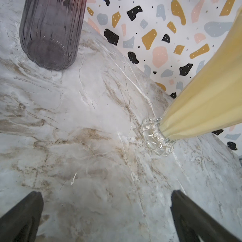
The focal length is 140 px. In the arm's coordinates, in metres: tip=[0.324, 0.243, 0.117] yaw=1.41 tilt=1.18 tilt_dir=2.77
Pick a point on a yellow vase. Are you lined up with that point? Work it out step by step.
Yellow vase: pixel (230, 84)
Going straight down, the gripper lands at: (69, 213)
Error right in the picture ≈ 0.139 m
Error up in the picture ≈ 0.121 m
Picture right, in the arm's axes = (cos(yaw), sin(yaw)) = (cos(1.41), sin(1.41)) = (0.160, 0.987)
Picture up, in the arm's axes = (-sin(yaw), cos(yaw)) = (-0.987, 0.160)
Move = error right × picture right + error up × picture up = 0.139 × (0.160, 0.987) + 0.121 × (-0.987, 0.160) = (-0.097, 0.157) m
Goal = tip + move = (0.324, 0.243) + (-0.097, 0.157) = (0.227, 0.400) m
Distance to move = √((-0.097)² + 0.157²) = 0.185 m
Lined up (within 0.02 m)? 0.185 ≥ 0.02, so no
